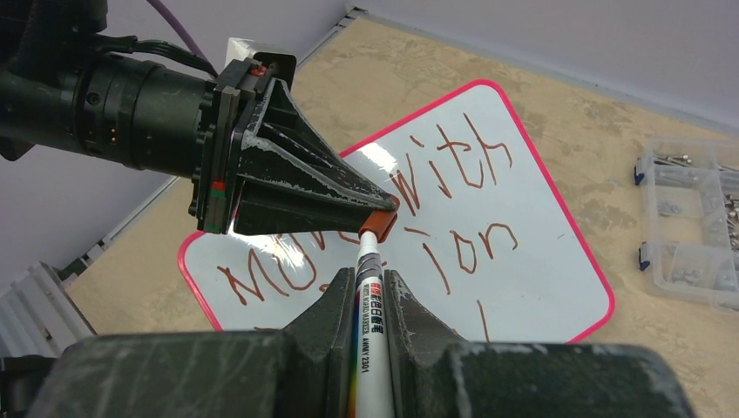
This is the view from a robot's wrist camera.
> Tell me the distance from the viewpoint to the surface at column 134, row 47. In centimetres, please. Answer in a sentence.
Seen from the camera, the surface at column 134, row 47 lies at a depth of 18.7 centimetres.
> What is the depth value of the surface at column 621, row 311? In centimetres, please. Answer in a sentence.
From the lens, the surface at column 621, row 311 is about 40.8 centimetres away.
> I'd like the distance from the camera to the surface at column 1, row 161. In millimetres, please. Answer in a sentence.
The surface at column 1, row 161 sits 482 millimetres from the camera.
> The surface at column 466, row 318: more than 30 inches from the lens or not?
No
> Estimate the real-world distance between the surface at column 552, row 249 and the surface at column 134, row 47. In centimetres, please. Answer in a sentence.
Measured in 3D, the distance from the surface at column 552, row 249 to the surface at column 134, row 47 is 37.1 centimetres.
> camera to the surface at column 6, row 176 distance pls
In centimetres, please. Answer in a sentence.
Looking through the camera, the surface at column 6, row 176 is about 49.5 centimetres away.
